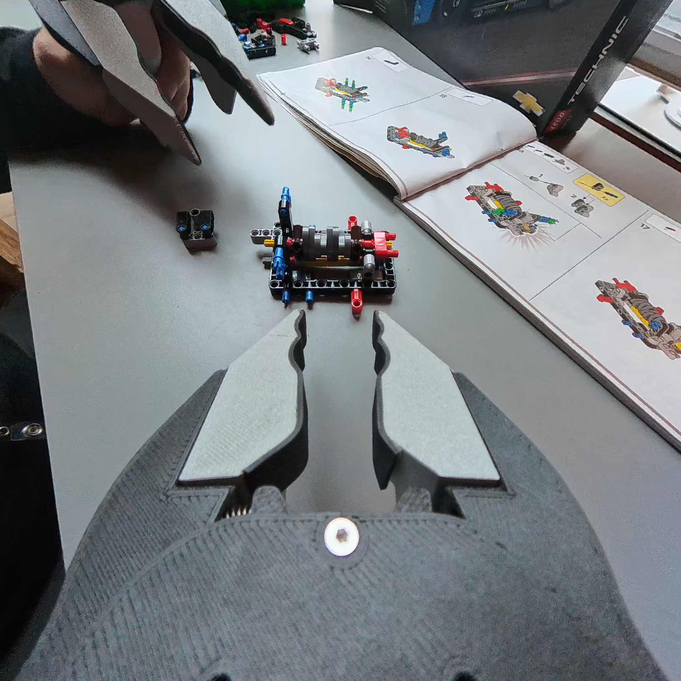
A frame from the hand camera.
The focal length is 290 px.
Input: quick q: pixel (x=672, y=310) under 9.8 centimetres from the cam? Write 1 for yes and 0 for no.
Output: 0
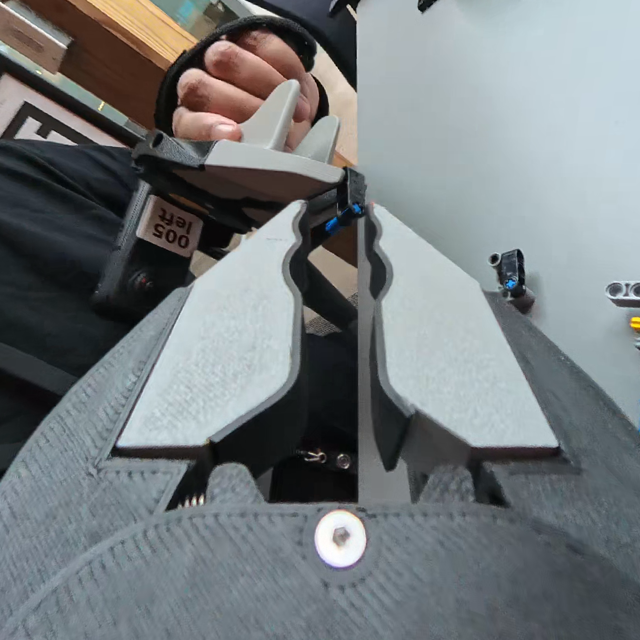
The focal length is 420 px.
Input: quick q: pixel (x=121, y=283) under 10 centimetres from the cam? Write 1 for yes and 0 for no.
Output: 0
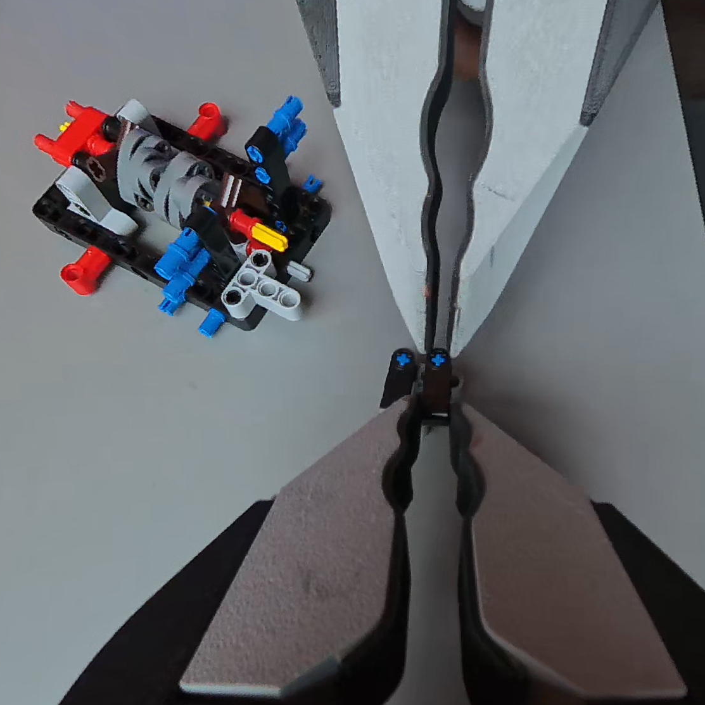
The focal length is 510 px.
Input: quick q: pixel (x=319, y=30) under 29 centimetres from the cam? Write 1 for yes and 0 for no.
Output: 1
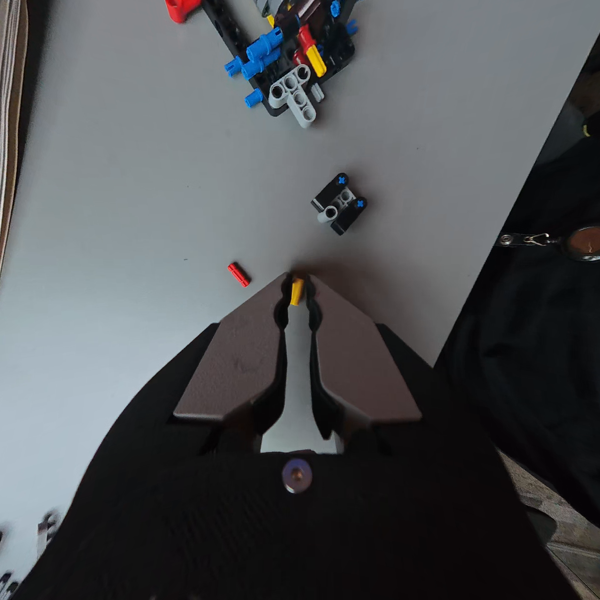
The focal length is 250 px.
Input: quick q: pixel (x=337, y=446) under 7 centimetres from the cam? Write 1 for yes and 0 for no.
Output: 0
